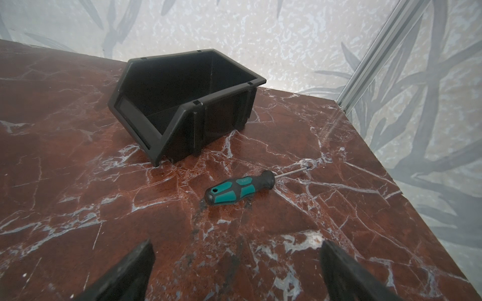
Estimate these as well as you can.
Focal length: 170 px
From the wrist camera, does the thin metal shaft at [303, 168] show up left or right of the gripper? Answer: right
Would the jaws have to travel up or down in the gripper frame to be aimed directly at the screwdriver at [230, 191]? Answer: down
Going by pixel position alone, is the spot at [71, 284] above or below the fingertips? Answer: below
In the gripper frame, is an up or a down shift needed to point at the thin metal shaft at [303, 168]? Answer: down
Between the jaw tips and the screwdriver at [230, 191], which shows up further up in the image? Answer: the screwdriver at [230, 191]
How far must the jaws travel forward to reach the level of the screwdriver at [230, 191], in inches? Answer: 3 inches
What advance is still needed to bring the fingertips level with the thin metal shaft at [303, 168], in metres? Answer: 0.15 metres
